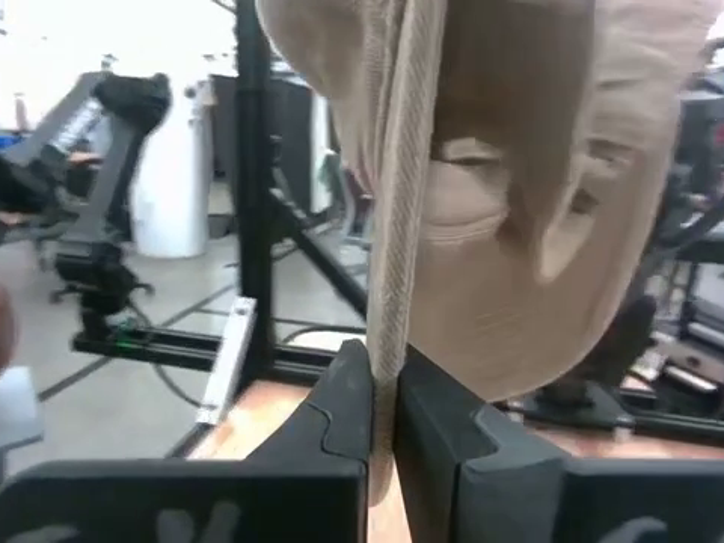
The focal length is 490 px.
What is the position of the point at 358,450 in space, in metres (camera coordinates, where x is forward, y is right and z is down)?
(0.061, -0.001, 0.022)

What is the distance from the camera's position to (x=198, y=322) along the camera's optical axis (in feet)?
9.863

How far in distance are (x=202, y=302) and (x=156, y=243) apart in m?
1.268

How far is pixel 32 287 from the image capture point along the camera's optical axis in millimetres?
3508

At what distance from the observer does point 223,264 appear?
14.064 feet

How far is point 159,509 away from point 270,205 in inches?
21.02

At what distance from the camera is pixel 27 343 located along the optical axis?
261.5 centimetres

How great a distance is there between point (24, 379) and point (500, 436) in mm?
938

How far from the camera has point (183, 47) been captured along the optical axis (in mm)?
3799

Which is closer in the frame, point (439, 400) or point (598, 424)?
point (439, 400)

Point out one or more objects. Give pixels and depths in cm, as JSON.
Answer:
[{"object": "cloth", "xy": [481, 180], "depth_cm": 12.9}]

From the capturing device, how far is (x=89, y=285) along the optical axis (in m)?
0.629

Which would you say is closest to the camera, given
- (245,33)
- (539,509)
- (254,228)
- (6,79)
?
(539,509)

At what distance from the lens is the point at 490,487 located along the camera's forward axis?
5.1 centimetres

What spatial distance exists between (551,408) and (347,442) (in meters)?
0.536

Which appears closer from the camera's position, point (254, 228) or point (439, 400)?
point (439, 400)

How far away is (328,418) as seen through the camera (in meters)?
0.069

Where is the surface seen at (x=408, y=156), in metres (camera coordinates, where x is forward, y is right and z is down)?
(0.085, 0.008, -0.020)
